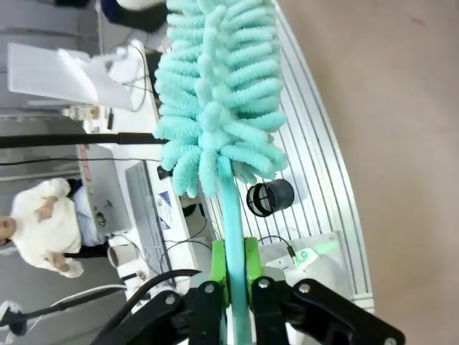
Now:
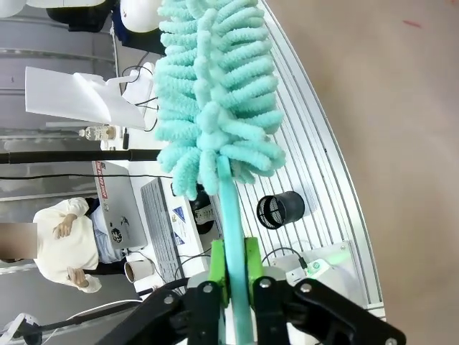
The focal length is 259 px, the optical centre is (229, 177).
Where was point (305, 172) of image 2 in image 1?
[296, 161]
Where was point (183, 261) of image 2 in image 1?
[168, 246]
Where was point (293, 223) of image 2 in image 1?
[282, 211]
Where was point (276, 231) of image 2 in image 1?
[264, 218]
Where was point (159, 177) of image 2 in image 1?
[145, 161]
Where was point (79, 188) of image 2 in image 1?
[61, 168]
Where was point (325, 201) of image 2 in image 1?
[316, 190]
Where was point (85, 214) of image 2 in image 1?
[67, 196]
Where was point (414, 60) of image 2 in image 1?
[417, 59]
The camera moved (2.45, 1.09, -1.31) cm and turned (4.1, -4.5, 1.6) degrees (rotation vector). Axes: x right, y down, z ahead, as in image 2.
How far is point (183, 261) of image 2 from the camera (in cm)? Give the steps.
Same point in image 1: (168, 246)
Lens distortion: small
Without the rotation = (168, 246) rotated by (-4.1, 4.5, -1.6) degrees = (190, 266)
Disparity in x = 190 - 183 = 7 px, too small to triangulate
Depth ~ 81.9 cm
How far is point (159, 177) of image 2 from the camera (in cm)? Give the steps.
Same point in image 1: (145, 161)
Lens distortion: small
Without the rotation = (145, 161) rotated by (-4.1, 4.5, -1.6) degrees = (167, 182)
Disparity in x = 167 - 159 = 8 px, too small to triangulate
Depth ~ 86.5 cm
